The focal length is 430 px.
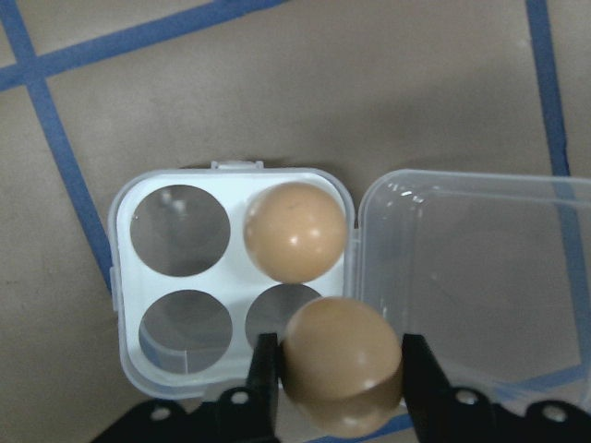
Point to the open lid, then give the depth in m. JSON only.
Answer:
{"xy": [480, 276], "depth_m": 0.233}

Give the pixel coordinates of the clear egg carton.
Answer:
(231, 287)

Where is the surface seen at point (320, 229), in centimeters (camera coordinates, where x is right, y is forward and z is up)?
(0.8, 16.4, -0.3)

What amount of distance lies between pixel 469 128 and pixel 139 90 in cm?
16.5

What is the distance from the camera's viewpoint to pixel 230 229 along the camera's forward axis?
198 millimetres

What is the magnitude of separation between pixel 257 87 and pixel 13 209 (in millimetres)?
138

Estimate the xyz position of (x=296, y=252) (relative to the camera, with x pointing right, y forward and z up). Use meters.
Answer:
(-0.001, 0.162, -0.012)

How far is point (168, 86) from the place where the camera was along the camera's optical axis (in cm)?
20.7

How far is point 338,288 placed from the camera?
0.196 m

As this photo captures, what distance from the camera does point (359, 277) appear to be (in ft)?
0.695

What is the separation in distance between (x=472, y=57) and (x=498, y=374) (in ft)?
0.574

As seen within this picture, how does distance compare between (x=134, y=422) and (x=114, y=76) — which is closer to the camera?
(x=134, y=422)

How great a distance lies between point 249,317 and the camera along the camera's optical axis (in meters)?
0.203

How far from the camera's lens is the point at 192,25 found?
0.662 ft

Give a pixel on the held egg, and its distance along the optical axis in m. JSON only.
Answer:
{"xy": [340, 365], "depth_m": 0.132}

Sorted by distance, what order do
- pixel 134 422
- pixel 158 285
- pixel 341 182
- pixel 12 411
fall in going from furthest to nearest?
pixel 12 411, pixel 341 182, pixel 158 285, pixel 134 422

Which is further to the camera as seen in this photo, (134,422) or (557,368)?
(557,368)

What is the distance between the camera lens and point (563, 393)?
25.0 cm

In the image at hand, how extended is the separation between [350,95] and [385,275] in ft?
0.309

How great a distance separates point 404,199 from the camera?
0.726 feet
